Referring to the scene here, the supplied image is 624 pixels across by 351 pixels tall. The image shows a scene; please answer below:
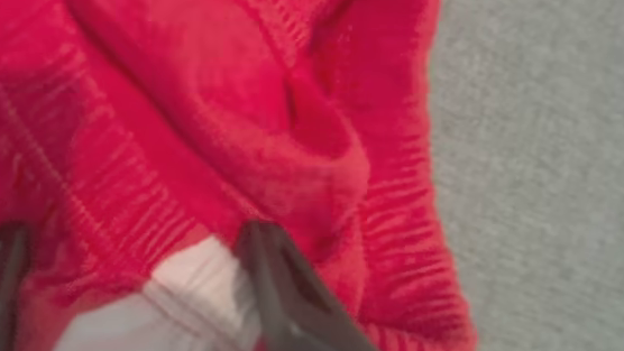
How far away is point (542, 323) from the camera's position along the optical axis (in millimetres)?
147

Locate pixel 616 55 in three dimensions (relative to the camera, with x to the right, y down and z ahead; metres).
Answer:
(0.077, -0.031, 0.169)

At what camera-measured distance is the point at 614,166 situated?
16.4 cm

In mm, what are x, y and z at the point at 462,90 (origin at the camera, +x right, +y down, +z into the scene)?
(33, -19, 141)

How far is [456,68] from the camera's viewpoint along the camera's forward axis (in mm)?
140

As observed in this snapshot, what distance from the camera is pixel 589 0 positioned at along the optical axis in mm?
167

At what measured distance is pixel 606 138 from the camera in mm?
164

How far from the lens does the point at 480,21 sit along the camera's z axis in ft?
0.48

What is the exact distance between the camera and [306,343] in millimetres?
79

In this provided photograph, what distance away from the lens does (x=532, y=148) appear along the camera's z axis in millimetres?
150

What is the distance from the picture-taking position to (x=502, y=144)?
0.14 meters

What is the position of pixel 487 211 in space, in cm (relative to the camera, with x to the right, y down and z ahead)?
(3.9, 0.9, 14.1)
